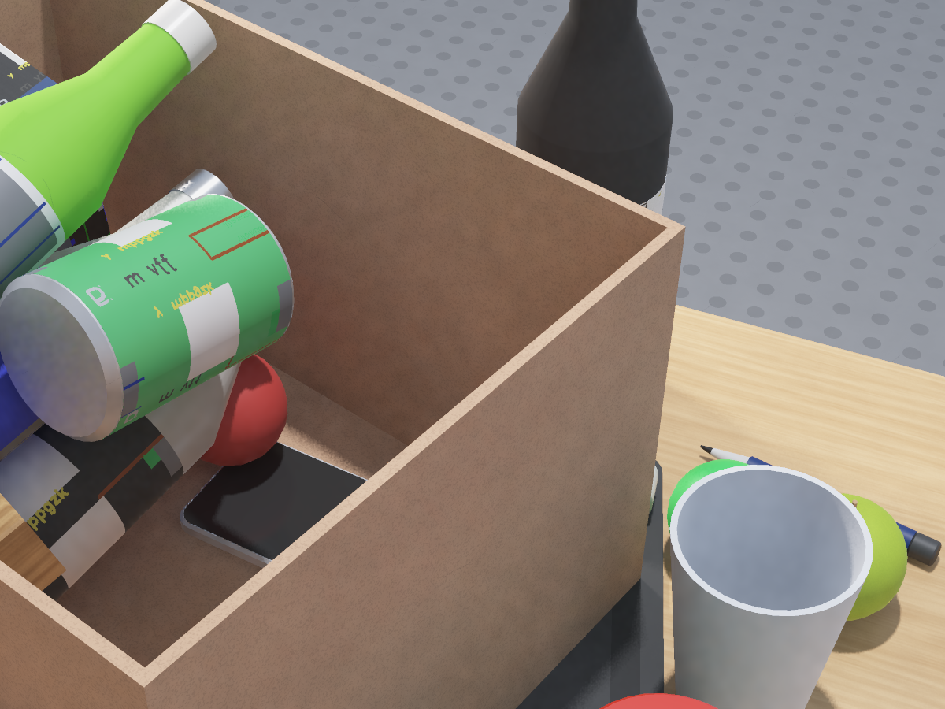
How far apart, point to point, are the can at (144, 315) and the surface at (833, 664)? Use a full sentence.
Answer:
The surface at (833, 664) lies at a distance from the can at (144, 315) of about 36.7 cm.
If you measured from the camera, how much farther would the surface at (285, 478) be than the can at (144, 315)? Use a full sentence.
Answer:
The distance from the camera to the surface at (285, 478) exceeds that to the can at (144, 315) by 19.2 cm.
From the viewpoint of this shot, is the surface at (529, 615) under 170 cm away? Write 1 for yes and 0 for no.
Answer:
1
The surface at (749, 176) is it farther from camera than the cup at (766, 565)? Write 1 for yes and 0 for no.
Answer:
1
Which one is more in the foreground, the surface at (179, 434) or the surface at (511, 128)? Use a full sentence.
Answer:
In this photo, of the surface at (179, 434) and the surface at (511, 128), the one closer to the camera is the surface at (179, 434).
